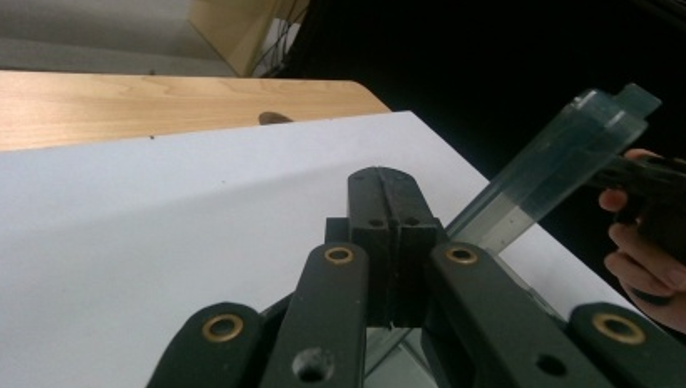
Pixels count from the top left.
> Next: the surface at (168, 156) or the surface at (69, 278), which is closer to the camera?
The surface at (69, 278).
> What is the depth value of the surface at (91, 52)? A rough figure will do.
135 cm.
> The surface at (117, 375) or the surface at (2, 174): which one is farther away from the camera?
The surface at (2, 174).
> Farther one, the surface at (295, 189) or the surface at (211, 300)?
The surface at (295, 189).
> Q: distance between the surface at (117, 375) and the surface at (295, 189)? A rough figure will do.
17 cm.
